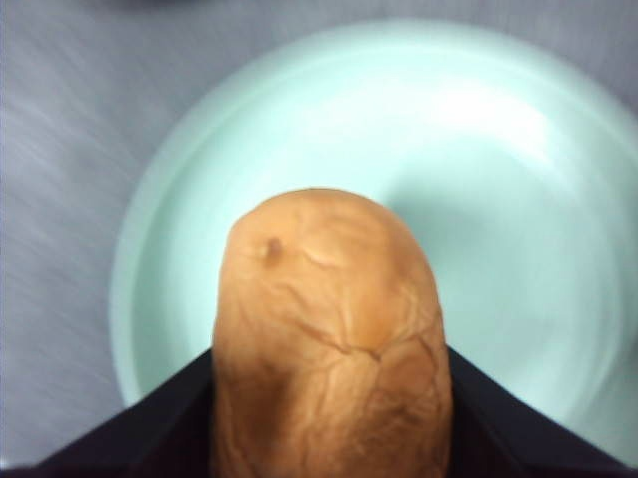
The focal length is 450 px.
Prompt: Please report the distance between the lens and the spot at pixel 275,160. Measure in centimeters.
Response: 19cm or so.

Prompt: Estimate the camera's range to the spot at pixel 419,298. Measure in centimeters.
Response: Close to 9cm.

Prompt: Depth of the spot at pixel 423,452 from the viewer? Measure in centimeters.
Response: Roughly 8cm.

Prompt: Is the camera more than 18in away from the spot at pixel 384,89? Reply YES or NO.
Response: NO

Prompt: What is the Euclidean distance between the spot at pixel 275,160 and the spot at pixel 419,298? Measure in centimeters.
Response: About 12cm.

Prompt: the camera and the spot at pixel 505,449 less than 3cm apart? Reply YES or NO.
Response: NO

